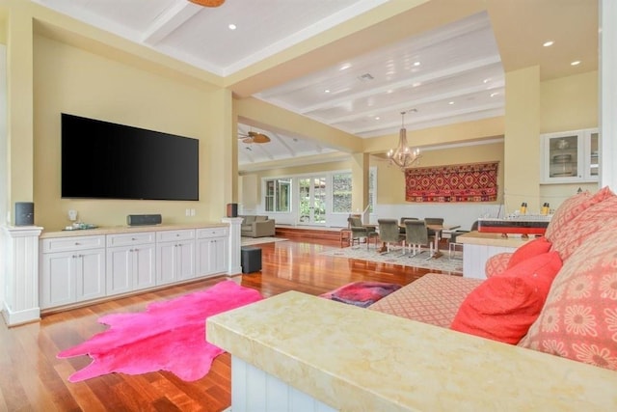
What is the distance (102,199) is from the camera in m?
3.76

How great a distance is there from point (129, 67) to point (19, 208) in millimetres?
2251

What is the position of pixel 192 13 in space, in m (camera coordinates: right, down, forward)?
(-1.29, -2.13, 3.29)

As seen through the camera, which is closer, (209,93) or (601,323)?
(601,323)

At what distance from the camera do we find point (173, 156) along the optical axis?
4406 millimetres

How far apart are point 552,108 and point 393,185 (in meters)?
5.85

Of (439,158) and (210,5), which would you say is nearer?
(210,5)

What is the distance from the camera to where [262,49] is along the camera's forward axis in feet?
13.5

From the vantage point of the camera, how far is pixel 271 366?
0.70 metres

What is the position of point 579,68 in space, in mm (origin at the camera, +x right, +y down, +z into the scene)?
(3556, -1807, 3891)

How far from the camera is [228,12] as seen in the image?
335 centimetres

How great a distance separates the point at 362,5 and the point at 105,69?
129 inches

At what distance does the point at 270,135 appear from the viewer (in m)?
9.40

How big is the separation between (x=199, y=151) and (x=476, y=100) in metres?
5.33

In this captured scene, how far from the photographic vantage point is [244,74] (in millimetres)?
4395

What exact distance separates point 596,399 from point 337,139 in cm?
760

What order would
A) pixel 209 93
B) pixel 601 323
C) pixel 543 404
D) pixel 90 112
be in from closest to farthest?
1. pixel 543 404
2. pixel 601 323
3. pixel 90 112
4. pixel 209 93

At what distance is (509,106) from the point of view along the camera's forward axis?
13.1ft

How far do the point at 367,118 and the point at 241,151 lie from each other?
5846 mm

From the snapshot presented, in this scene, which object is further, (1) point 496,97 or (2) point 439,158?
(2) point 439,158

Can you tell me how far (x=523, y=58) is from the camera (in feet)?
12.0

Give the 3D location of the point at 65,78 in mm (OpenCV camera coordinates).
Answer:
(-2871, -1501, 3502)

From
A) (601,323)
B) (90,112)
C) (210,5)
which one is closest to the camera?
(601,323)
